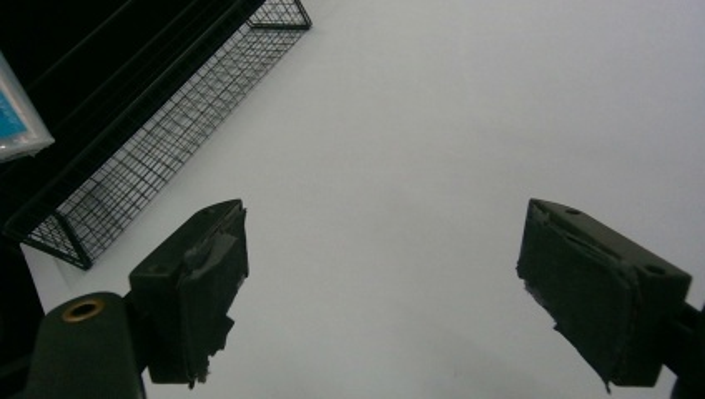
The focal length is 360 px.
A string stretched from point (496, 225) to point (100, 115) would measure 0.51 m.
In camera coordinates, point (660, 19) has a depth of 0.24 m.
The range from the camera to point (341, 364) is 0.20 m.
When point (100, 115) and point (478, 226) are compared by distance to the camera, the closer is point (478, 226).
Along the camera's viewing axis, point (453, 80) is 0.29 m out.
Point (496, 225) is at a depth of 0.21 m.
Looking through the camera, point (210, 336) is about 0.07 m away.
Going straight from point (660, 19) to point (453, 80) covers 0.14 m.
